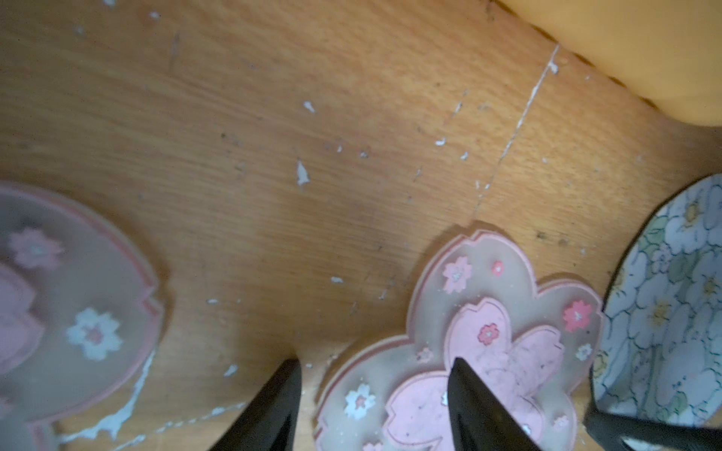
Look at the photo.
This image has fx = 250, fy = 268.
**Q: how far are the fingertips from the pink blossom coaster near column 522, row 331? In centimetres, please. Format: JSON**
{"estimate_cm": 8.5}

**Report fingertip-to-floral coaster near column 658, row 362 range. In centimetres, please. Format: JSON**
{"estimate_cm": 20.7}

